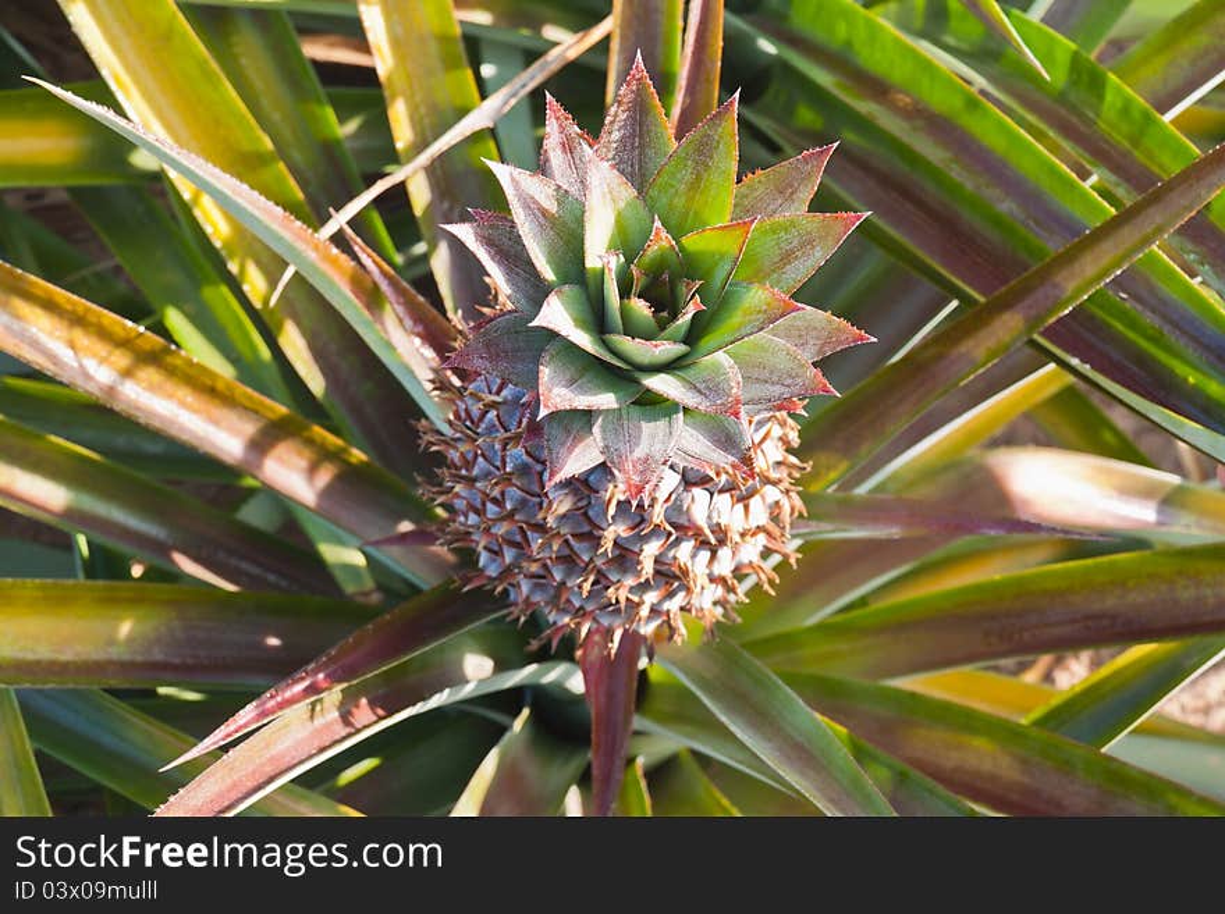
Question: i wonder if the reddish leaf near 792,246 is wider than 40 millimetres
Answer: no

Question: Jaw opening for the pineapple? Measure in mm. No need to be exact. Write numbers in words.
Answer: one hundred two millimetres

Question: what is distance of the pineapple to the camera
Measure in mm. No need to be exact. Write numbers in words.
Answer: four hundred seventy-seven millimetres

Question: How far does the pineapple leaf near 135,750 lie from the point of view of this shot? Measure in mm. No need to be exact. Write numbers in words.
Answer: six hundred twenty millimetres

Question: What's the range from the camera to the purple-tinged leaf near 361,655? Measure in mm. No need to be exact. Write numbers in words.
Answer: five hundred twenty-nine millimetres

Question: Along the viewing direction, how far away is the reddish leaf near 792,246? Measure in mm. No need to be exact. Write numbers in words.
Answer: four hundred eighty millimetres

